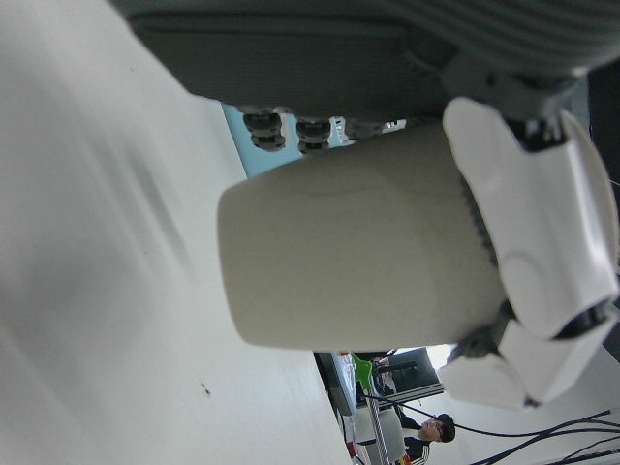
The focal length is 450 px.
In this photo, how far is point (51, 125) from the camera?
0.192 meters

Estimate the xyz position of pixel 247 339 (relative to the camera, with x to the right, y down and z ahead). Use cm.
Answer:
(-1.9, 3.2, 13.0)

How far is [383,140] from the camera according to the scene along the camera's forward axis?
0.392ft

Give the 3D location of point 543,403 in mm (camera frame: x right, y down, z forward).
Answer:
(49, 37, 95)

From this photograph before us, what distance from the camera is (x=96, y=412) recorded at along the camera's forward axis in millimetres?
170

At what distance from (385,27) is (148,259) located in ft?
0.673

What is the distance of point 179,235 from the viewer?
293 millimetres

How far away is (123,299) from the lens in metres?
0.209

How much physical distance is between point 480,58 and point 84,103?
0.213 meters

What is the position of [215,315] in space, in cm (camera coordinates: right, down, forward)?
(-6.8, 6.0, 31.6)

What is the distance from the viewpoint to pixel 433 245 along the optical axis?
0.341ft

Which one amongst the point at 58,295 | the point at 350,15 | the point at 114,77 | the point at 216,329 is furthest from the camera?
the point at 216,329

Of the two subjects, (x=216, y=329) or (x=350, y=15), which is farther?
(x=216, y=329)

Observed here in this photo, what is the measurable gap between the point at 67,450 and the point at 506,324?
5.78 inches

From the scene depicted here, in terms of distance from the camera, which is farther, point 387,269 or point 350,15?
point 387,269

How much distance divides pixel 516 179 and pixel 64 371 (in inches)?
6.32

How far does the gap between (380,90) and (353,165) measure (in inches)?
1.25

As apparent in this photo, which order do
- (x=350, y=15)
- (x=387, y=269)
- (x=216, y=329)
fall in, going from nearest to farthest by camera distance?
(x=350, y=15) < (x=387, y=269) < (x=216, y=329)

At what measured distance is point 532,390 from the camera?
0.307ft

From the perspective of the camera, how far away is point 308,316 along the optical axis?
11.6cm

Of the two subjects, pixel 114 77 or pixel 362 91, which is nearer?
pixel 362 91

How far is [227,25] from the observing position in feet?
0.243

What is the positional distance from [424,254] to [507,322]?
23mm
